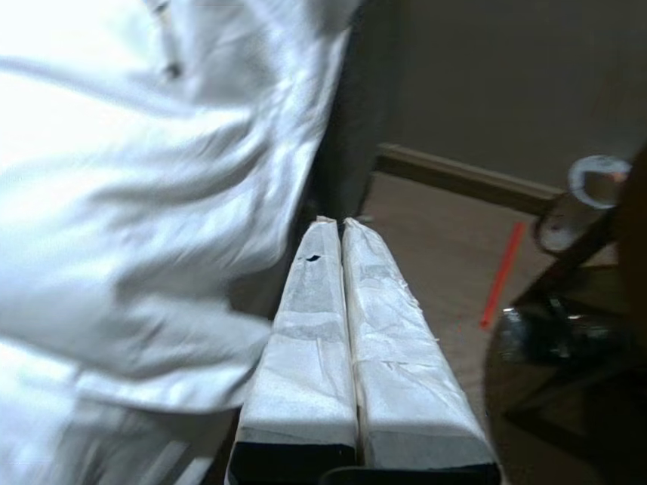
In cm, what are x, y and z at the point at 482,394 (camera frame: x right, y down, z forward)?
(26.2, 25.3, 81.0)

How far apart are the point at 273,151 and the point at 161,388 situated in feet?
0.60

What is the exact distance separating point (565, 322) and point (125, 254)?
0.80 meters

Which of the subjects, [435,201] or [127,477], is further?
[435,201]

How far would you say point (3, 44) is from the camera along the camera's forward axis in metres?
0.24

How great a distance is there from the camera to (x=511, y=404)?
0.80 meters

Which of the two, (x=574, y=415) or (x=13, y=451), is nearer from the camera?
(x=13, y=451)

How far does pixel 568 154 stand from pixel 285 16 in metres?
0.65

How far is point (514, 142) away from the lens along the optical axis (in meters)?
0.85

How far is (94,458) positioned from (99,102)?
20.0 centimetres

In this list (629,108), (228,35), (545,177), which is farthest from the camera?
(545,177)

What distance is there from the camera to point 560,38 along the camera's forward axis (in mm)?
654

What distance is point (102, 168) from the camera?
248 millimetres

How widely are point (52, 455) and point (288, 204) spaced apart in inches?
8.53

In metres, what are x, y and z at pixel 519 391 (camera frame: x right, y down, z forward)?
(0.322, 0.247, 0.810)

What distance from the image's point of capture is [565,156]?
2.727 feet

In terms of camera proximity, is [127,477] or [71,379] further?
[127,477]

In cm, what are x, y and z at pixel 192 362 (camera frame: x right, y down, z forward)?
(-7.7, 7.1, 27.9)

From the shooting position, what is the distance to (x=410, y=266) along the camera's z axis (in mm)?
929

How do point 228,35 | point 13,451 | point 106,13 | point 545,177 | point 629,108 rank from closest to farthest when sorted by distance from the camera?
point 13,451
point 106,13
point 228,35
point 629,108
point 545,177

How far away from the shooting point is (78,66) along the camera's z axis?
25.2cm

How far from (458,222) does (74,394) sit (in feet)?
2.77

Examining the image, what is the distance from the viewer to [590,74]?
2.241ft
